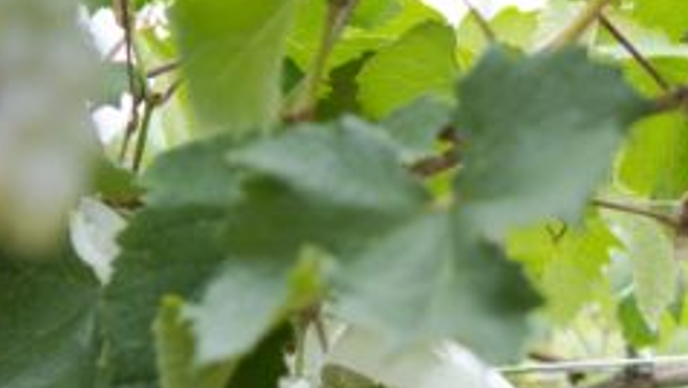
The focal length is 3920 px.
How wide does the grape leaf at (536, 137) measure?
9 centimeters.

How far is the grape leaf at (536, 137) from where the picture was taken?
178 centimeters.

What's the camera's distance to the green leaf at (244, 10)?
191 centimeters.

